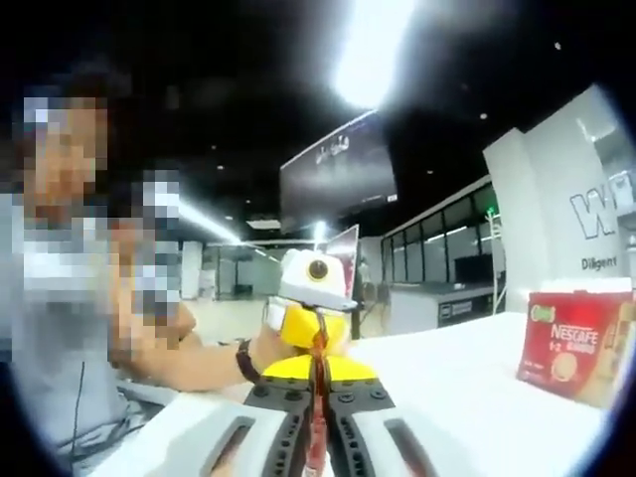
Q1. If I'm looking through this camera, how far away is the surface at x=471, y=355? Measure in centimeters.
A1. 37 cm

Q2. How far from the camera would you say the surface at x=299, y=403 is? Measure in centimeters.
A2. 6 cm

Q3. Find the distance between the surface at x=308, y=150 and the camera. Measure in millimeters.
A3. 797 mm

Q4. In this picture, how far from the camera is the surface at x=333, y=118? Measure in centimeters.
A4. 186 cm

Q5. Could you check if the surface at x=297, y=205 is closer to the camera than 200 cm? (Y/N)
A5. Y

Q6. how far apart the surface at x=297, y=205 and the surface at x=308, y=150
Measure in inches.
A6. 10 in

